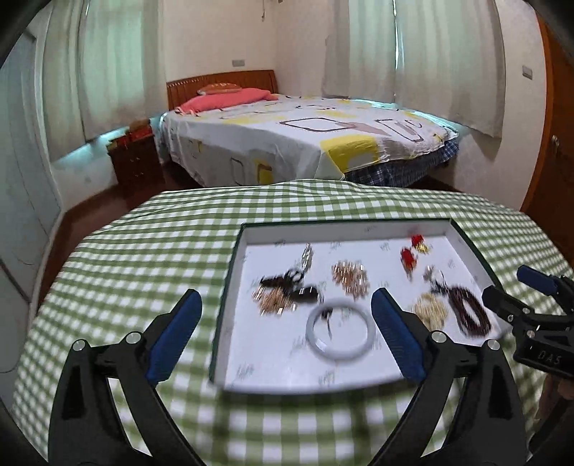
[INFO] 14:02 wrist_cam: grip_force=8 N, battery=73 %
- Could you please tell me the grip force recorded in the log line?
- 8 N
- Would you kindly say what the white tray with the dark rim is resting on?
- The tray is resting on a green and white checked cloth.
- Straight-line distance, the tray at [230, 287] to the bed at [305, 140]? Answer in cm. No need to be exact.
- approx. 41 centimetres
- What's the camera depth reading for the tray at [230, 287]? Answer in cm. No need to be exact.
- approx. 22 centimetres
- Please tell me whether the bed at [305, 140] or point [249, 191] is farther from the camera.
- the bed at [305, 140]
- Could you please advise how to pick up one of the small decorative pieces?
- Gently, with a light grip.
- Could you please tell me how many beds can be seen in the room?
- There is one bed in the room.
